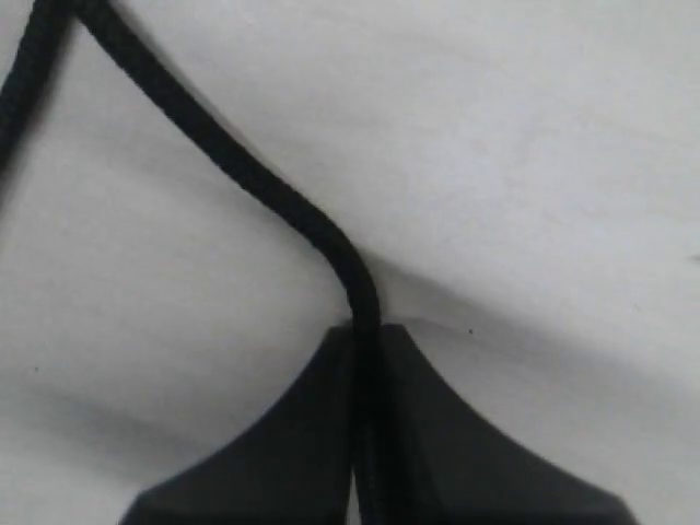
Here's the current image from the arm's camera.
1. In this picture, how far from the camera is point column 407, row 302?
0.131 meters
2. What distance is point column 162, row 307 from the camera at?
0.129 meters
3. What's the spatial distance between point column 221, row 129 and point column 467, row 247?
0.063 meters
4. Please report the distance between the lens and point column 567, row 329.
0.135 meters
